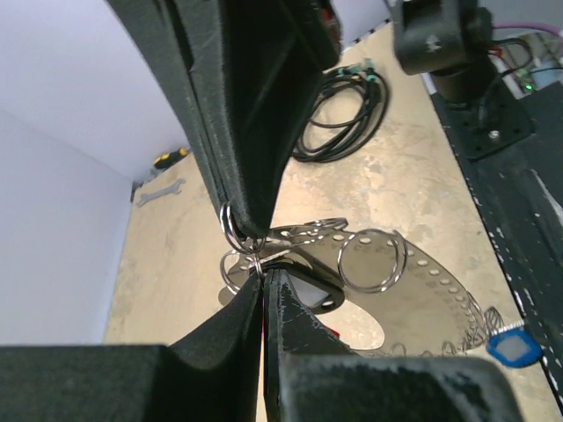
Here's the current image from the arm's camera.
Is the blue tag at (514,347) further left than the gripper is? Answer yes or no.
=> No.
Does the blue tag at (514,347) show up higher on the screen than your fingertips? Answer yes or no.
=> No.
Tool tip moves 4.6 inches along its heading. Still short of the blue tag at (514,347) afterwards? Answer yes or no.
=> No.
